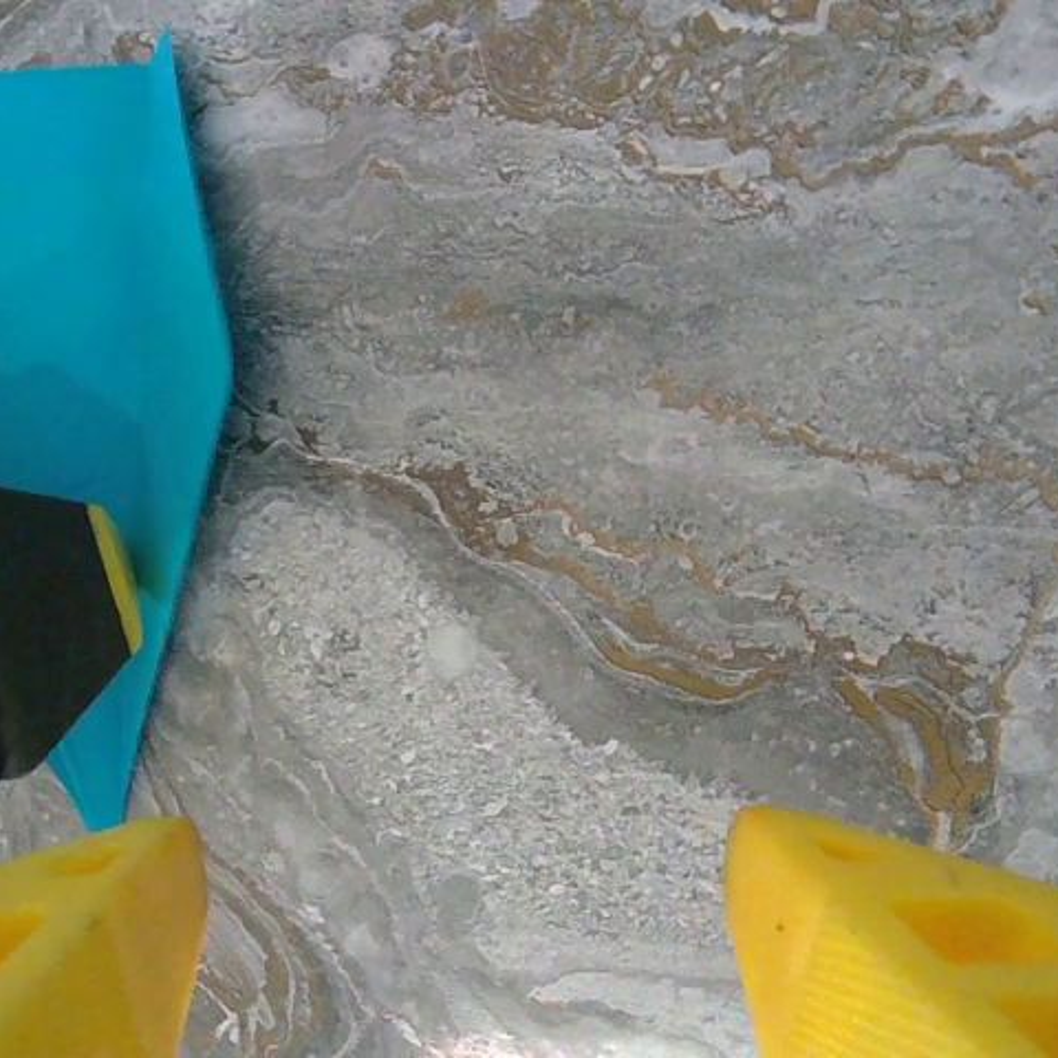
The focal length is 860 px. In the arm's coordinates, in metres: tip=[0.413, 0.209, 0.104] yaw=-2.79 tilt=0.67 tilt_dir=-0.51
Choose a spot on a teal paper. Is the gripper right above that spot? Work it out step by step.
Teal paper: at (20, 208)
Going straight down, the gripper lands at: (662, 727)
Error right in the picture ≈ -0.154 m
Error up in the picture ≈ 0.127 m
Picture right, in the arm's axes = (cos(yaw), sin(yaw)) = (cos(-2.79), sin(-2.79)) = (-0.939, -0.344)
Picture up, in the arm's axes = (-sin(yaw), cos(yaw)) = (0.344, -0.939)
Move = error right * picture right + error up * picture up = -0.154 * (-0.939, -0.344) + 0.127 * (0.344, -0.939) = (0.188, -0.066) m
Target = tip + move = (0.413, 0.209) + (0.188, -0.066) = (0.601, 0.143) m
Distance to move = sqrt(0.188^2 + (-0.066)^2) = 0.199 m
Lined up (within 0.02 m)? 0.199 >= 0.02, so no
